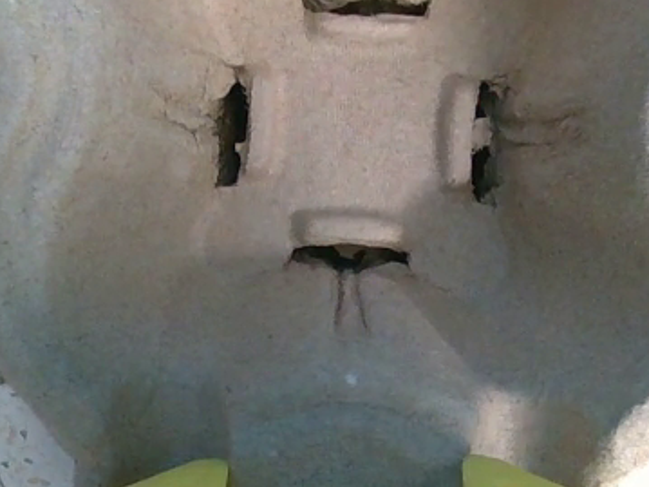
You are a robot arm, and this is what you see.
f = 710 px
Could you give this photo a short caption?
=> A close look at a worn, moulded grey-beige surface with dark, torn slots around a raised middle.
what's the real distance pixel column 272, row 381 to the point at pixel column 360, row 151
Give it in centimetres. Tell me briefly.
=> About 5.0 centimetres, straight-line.
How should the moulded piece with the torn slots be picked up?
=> Gently, away from the torn slots.
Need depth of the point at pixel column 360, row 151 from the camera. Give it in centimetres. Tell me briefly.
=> Somewhere near 12.7 centimetres.
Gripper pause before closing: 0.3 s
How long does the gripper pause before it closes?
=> It pauses for 0.3 s before closing.
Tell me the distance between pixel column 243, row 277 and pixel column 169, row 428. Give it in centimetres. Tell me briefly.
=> It's about 3.1 centimetres.
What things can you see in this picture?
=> A greyish-beige moulded piece with torn slots, two yellow-green tips at the bottom edge, and a bit of speckled pale surface in the corner.
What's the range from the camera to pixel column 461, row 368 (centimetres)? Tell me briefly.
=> Estimated at 9.9 centimetres.
